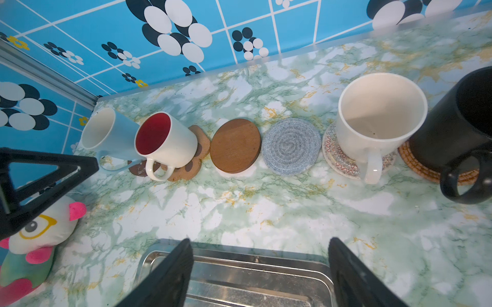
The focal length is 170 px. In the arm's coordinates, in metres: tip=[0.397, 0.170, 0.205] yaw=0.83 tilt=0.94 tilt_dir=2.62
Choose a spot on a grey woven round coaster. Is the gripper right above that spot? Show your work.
Grey woven round coaster: pixel (291, 145)
Spot straight below the gripper: (292, 242)
Offset right in the image ~ 0.010 m
Offset up in the image ~ 0.149 m
Image right, in the arm's axes = (cos(yaw), sin(yaw)) = (cos(0.83), sin(0.83)) = (0.675, 0.738)
Image up, in the arm's axes = (-sin(yaw), cos(yaw)) = (-0.738, 0.675)
Move = offset right * image right + offset up * image up = 0.010 * (0.675, 0.738) + 0.149 * (-0.738, 0.675) = (-0.103, 0.108) m
New position = tip + move = (0.397, 0.170) + (-0.103, 0.108) = (0.294, 0.278) m
Distance to move = sqrt((-0.103)**2 + 0.108**2) = 0.149 m
Lined up (within 0.02 m)? 0.149 >= 0.02, so no
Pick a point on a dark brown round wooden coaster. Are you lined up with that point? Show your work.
Dark brown round wooden coaster: pixel (236, 141)
Spot straight below the gripper: (292, 242)
Offset right in the image ~ -0.096 m
Offset up in the image ~ 0.171 m
Image right, in the arm's axes = (cos(yaw), sin(yaw)) = (cos(0.83), sin(0.83)) = (0.675, 0.738)
Image up, in the arm's axes = (-sin(yaw), cos(yaw)) = (-0.738, 0.675)
Move = offset right * image right + offset up * image up = -0.096 * (0.675, 0.738) + 0.171 * (-0.738, 0.675) = (-0.191, 0.045) m
New position = tip + move = (0.397, 0.170) + (-0.191, 0.045) = (0.206, 0.215) m
Distance to move = sqrt((-0.191)**2 + 0.045**2) = 0.196 m
Lined up (within 0.02 m)? 0.196 >= 0.02, so no
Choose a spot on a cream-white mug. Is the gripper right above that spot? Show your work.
Cream-white mug: pixel (381, 101)
Spot straight below the gripper: (292, 242)
Offset right in the image ~ 0.135 m
Offset up in the image ~ 0.157 m
Image right, in the arm's axes = (cos(yaw), sin(yaw)) = (cos(0.83), sin(0.83)) = (0.675, 0.738)
Image up, in the arm's axes = (-sin(yaw), cos(yaw)) = (-0.738, 0.675)
Move = offset right * image right + offset up * image up = 0.135 * (0.675, 0.738) + 0.157 * (-0.738, 0.675) = (-0.025, 0.206) m
New position = tip + move = (0.397, 0.170) + (-0.025, 0.206) = (0.372, 0.376) m
Distance to move = sqrt((-0.025)**2 + 0.206**2) = 0.208 m
Lined up (within 0.02 m)? 0.208 >= 0.02, so no
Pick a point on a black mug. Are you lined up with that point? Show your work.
Black mug: pixel (451, 142)
Spot straight below the gripper: (292, 242)
Offset right in the image ~ 0.188 m
Offset up in the image ~ 0.096 m
Image right, in the arm's axes = (cos(yaw), sin(yaw)) = (cos(0.83), sin(0.83)) = (0.675, 0.738)
Image up, in the arm's axes = (-sin(yaw), cos(yaw)) = (-0.738, 0.675)
Move = offset right * image right + offset up * image up = 0.188 * (0.675, 0.738) + 0.096 * (-0.738, 0.675) = (0.056, 0.204) m
New position = tip + move = (0.397, 0.170) + (0.056, 0.204) = (0.453, 0.374) m
Distance to move = sqrt(0.056**2 + 0.204**2) = 0.212 m
Lined up (within 0.02 m)? 0.212 >= 0.02, so no
